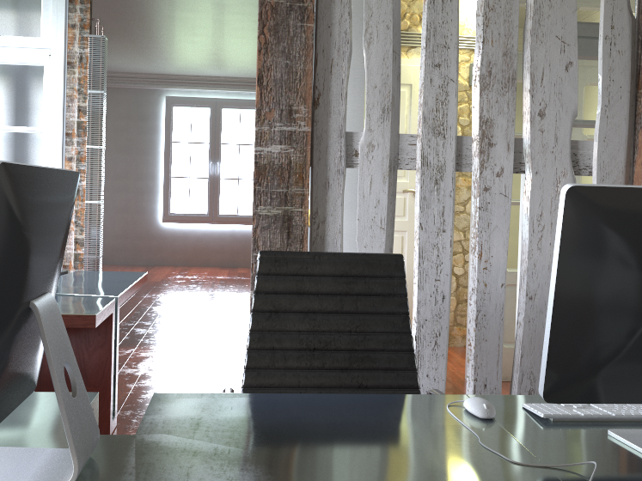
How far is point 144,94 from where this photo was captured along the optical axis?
11.9 meters

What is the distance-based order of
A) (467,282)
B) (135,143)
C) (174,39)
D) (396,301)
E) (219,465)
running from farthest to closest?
(135,143) > (174,39) > (467,282) > (396,301) > (219,465)

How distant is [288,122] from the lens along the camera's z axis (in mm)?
2401

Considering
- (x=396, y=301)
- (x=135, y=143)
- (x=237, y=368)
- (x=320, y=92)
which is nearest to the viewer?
(x=396, y=301)

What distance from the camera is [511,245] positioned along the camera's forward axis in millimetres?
8110

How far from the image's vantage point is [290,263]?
7.00ft

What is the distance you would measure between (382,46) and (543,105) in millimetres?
575

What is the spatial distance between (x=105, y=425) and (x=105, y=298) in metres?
0.60

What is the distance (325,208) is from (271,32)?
23.1 inches

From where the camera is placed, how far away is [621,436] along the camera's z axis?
1.47 metres

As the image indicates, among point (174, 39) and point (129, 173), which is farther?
point (129, 173)

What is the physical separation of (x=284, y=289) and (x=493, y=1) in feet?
3.93

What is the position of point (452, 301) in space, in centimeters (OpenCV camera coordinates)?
(105, 49, 614)

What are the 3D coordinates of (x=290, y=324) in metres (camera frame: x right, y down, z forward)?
(-0.09, 0.23, 2.12)

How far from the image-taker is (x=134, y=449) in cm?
133

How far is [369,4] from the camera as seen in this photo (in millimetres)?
2446

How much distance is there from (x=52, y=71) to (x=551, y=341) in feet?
15.8

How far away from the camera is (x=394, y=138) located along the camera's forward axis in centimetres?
249

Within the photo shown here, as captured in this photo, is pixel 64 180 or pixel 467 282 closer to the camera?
pixel 64 180

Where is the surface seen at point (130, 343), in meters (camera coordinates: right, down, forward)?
(-1.47, 0.79, 5.90)

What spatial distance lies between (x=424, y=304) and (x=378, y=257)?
433mm

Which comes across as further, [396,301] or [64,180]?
[396,301]

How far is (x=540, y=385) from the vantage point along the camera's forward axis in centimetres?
146
